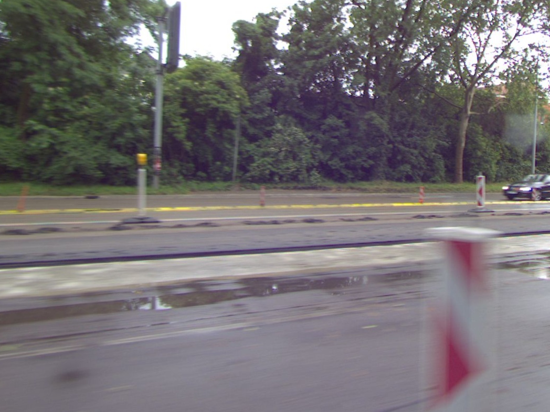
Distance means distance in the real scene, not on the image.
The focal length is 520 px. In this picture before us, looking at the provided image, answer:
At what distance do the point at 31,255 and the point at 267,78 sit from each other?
882 inches

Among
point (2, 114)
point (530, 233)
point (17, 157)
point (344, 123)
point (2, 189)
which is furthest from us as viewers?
point (344, 123)

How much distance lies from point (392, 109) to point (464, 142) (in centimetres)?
616

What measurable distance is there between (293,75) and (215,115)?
6.80 meters

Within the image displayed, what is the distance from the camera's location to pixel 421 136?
31068 mm

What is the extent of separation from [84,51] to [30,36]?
14.9ft

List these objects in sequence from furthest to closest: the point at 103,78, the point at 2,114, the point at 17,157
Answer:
the point at 103,78, the point at 2,114, the point at 17,157

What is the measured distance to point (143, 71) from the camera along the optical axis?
2401 centimetres

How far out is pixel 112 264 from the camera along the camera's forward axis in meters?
7.89

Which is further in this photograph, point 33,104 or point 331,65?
point 331,65

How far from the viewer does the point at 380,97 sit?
29.0 metres

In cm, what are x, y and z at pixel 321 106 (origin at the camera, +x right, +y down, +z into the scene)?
(295, -604, 3211)

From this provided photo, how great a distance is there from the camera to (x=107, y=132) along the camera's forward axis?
76.5 feet

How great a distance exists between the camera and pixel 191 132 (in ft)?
84.7

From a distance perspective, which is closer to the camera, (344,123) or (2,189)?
(2,189)

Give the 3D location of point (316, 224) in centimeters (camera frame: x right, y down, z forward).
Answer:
(98, 40, 1190)

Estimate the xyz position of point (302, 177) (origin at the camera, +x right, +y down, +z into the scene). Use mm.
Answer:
(1484, -1431, 26958)

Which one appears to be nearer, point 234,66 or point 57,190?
point 57,190

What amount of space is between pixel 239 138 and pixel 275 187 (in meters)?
3.26

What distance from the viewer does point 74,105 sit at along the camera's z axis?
23132 mm

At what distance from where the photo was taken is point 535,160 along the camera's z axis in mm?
38739

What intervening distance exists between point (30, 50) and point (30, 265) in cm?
1746

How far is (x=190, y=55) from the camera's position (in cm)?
2584
